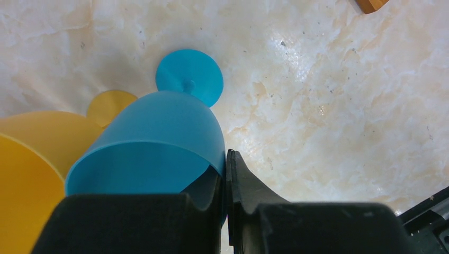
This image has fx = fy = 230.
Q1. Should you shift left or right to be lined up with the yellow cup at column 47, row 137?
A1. left

